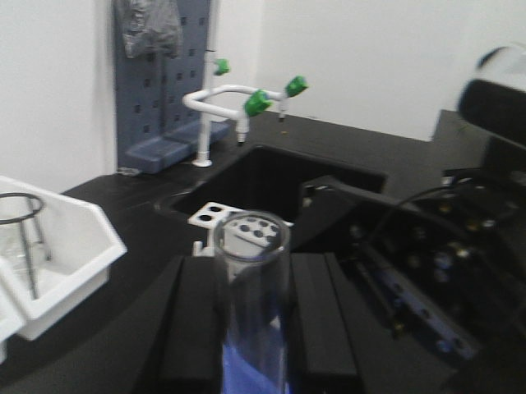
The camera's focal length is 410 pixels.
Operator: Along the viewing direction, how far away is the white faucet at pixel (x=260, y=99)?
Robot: 78.4cm
